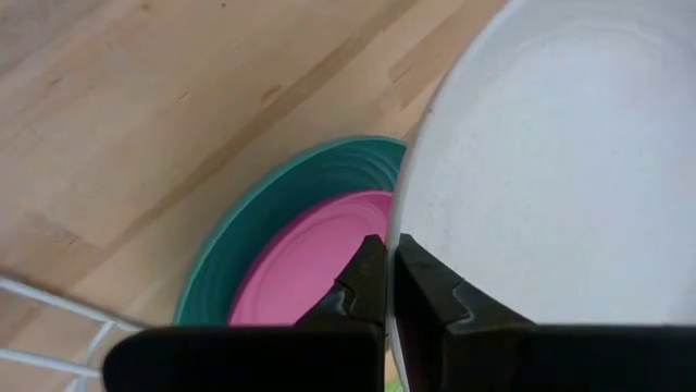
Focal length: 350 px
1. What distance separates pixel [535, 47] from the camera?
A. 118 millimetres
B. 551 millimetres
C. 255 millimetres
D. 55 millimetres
A. 118 millimetres
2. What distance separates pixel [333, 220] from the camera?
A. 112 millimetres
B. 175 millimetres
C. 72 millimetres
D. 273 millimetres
D. 273 millimetres
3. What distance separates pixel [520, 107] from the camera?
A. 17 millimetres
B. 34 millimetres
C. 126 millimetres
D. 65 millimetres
C. 126 millimetres
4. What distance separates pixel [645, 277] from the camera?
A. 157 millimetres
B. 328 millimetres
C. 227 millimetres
A. 157 millimetres
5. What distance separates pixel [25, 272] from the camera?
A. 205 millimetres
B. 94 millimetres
A. 205 millimetres
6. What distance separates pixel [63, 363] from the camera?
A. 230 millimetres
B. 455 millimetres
A. 230 millimetres
